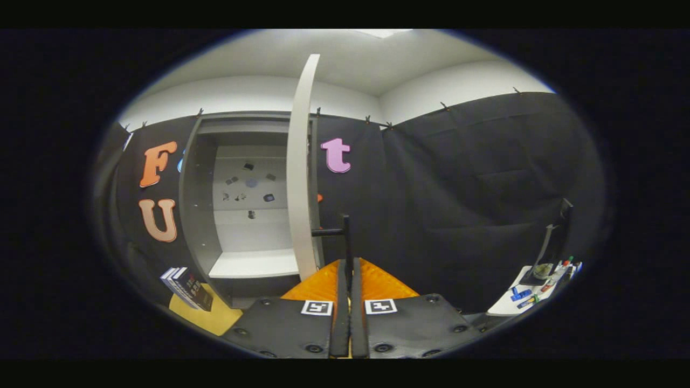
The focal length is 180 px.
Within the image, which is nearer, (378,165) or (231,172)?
(231,172)

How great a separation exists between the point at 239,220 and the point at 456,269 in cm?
125.9

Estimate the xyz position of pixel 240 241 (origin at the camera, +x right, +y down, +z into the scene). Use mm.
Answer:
(-512, 221, 704)

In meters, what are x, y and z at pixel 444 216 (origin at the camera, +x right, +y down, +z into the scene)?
(0.592, 0.112, 0.975)

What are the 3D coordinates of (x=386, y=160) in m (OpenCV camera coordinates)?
(0.292, -0.363, 1.317)

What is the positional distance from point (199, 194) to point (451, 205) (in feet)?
4.158

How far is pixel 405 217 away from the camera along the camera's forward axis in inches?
47.20

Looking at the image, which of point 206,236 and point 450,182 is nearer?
point 206,236

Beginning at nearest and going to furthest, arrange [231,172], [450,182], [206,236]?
[206,236], [231,172], [450,182]

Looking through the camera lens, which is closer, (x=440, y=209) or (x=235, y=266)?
(x=235, y=266)

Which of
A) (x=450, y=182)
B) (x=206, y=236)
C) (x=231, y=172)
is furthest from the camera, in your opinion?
(x=450, y=182)

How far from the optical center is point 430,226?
1.048 metres

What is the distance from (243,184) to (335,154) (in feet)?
2.036

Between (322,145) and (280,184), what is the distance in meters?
0.447

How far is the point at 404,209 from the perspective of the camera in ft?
3.966

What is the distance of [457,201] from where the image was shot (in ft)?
3.027

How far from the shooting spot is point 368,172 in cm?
124.1

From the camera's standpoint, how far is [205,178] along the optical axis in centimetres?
54.1

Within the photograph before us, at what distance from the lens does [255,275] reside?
0.507 meters

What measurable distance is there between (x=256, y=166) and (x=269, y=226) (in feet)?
1.099

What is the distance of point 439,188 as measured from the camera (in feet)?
3.335

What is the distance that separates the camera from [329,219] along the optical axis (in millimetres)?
1065

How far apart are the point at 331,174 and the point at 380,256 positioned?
75.9 centimetres
